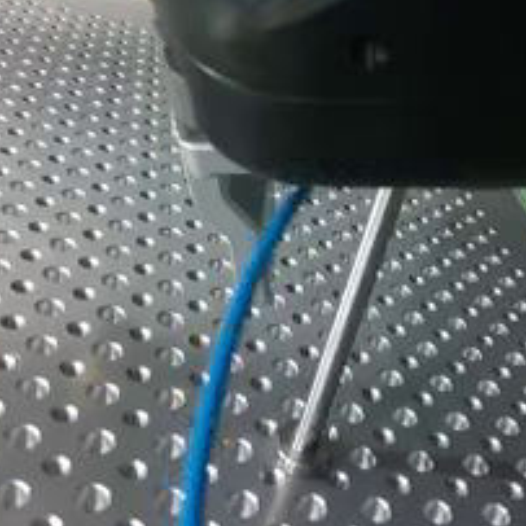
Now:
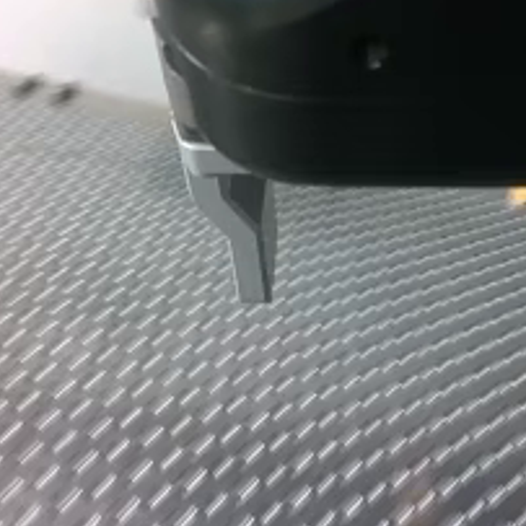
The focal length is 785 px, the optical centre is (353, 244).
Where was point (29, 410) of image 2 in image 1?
out of view
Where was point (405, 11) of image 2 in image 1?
on the gripper
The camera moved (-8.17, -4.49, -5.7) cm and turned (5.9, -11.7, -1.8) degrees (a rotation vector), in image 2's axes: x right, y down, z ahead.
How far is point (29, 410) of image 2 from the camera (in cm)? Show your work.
Same point in image 1: out of view, so can't triangulate
Depth ≈ 30.8 cm
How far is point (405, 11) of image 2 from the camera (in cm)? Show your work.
Same point in image 1: it moves with the camera, so can't triangulate
Depth ≈ 7.5 cm
